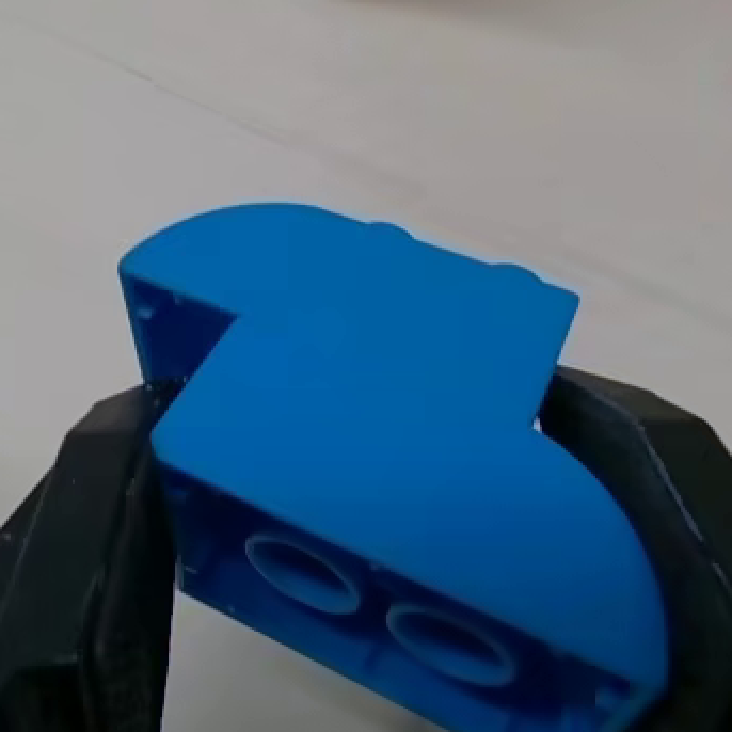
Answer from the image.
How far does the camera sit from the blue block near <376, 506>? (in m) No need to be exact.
0.07m

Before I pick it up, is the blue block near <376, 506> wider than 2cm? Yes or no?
yes

